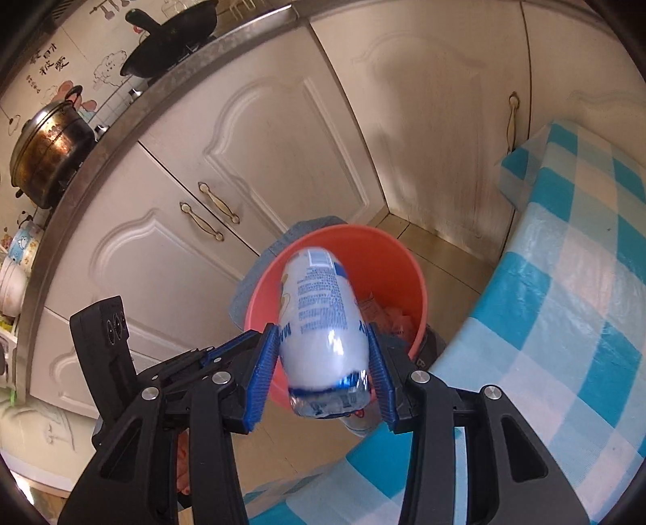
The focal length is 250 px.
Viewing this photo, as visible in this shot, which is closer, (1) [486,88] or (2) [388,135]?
(1) [486,88]

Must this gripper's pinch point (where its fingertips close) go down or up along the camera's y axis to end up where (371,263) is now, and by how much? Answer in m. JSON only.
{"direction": "up", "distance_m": 0.042}

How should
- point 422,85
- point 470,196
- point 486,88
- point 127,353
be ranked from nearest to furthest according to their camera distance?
point 127,353, point 486,88, point 422,85, point 470,196

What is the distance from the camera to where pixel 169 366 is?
188 millimetres

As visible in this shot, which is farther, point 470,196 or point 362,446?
point 470,196

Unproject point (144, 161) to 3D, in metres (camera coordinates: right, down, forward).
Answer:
(-0.315, -0.186, 0.320)

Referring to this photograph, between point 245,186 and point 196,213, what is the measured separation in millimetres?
117

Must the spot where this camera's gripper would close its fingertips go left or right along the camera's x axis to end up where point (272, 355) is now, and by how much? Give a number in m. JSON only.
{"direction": "left", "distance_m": 0.023}

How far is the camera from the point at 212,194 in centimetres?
43.9

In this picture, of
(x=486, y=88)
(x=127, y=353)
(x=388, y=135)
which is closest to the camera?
(x=127, y=353)

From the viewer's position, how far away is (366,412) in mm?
392

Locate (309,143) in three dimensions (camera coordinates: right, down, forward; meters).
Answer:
(-0.035, -0.285, 0.521)

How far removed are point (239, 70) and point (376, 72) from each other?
261 mm

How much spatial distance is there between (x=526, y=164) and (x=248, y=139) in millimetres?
498

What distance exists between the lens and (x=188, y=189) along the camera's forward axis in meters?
0.41

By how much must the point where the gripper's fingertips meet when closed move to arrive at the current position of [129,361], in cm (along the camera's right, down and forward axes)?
(-16.2, 4.1, 1.7)

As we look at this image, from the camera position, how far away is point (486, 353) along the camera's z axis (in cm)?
11.5

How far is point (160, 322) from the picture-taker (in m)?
0.50

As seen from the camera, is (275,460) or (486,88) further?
(275,460)

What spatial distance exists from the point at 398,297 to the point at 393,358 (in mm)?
313

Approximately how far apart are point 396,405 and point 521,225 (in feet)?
0.53

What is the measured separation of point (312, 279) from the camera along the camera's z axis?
0.382ft

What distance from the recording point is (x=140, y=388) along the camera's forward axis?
5.71 inches

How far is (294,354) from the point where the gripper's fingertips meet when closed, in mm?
35

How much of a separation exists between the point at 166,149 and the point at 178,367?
1.201 ft

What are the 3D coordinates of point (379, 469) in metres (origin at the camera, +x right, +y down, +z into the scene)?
(0.031, 0.114, 0.104)

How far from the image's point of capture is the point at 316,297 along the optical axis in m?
0.11
